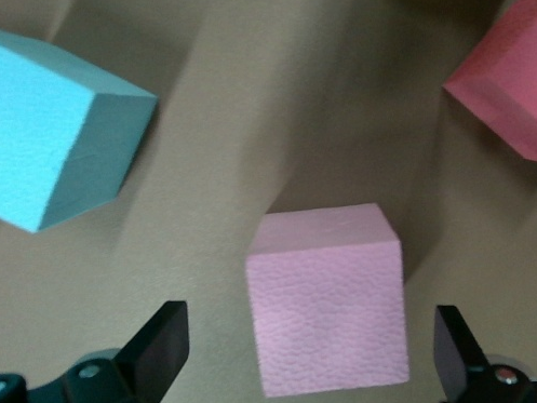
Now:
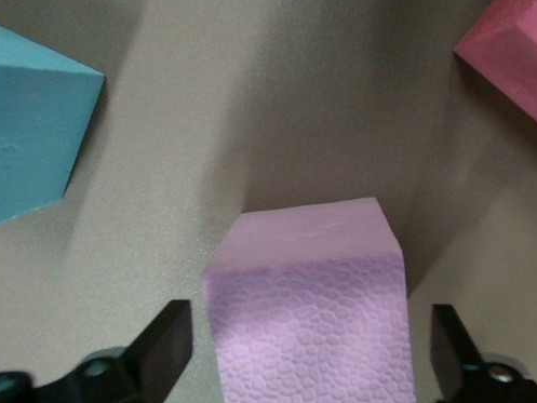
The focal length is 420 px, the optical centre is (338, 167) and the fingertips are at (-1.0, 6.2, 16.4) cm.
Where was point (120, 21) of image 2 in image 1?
[172, 54]
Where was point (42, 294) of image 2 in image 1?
[93, 278]
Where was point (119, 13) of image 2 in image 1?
[172, 48]
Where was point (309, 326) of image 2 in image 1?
[327, 298]
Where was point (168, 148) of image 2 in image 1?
[206, 158]
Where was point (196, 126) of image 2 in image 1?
[231, 141]
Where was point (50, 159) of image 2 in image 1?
[114, 165]
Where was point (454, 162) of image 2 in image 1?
[441, 176]
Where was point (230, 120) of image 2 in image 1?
[259, 137]
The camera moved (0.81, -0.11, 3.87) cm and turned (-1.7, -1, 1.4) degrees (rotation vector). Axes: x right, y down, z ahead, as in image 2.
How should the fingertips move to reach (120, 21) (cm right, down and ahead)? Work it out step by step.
Match in image 1: (172, 54)
Lens distortion: small
With the camera's turn undone = (172, 54) rotated by (1.7, 1, -1.4) degrees = (176, 45)
Shift in x = 176 − 120 = 56 px
Pixels from centre = 176 − 338 = -162 px
Depth = (focal length × move right − pixels from centre × move ahead) ÷ shift = (420 × 0.81 − (-162) × 3.87) ÷ 56 = (340.2 − (-626.94)) ÷ 56 = 967.14 ÷ 56 = 17.3 cm
Right of the camera = (x − centre x) × depth ÷ focal length = (120 − 338) × 17.3 ÷ 420 = -9.0 cm
Down from the camera = (y − centre y) × depth ÷ focal length = (21 − 167) × 17.3 ÷ 420 = -6.0 cm
From the fingertips = (right, down, depth) − fingertips = (-9.0, -6.0, 17.3) − (-1.0, 6.2, 16.4) = (-8.0, -12.2, 0.9) cm
Between the fingers? no
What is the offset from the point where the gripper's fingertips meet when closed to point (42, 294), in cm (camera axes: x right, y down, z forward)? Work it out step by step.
Match in image 1: (93, 278)
Lens distortion: small
With the camera's turn undone = (93, 278) rotated by (1.7, 1, -1.4) degrees = (107, 269)
Shift in x = 107 − 42 = 65 px
Pixels from centre = 107 − 338 = -231 px
Depth = (focal length × move right − pixels from centre × move ahead) ÷ shift = (420 × 0.81 − (-231) × 3.87) ÷ 65 = (340.2 − (-893.97)) ÷ 65 = 1234.17 ÷ 65 = 19.0 cm
Right of the camera ≈ -13.6 cm
Down from the camera ≈ 5.8 cm
From the fingertips = (right, down, depth) − fingertips = (-13.6, 5.8, 19.0) − (-1.0, 6.2, 16.4) = (-12.6, -0.4, 2.6) cm
Between the fingers? no
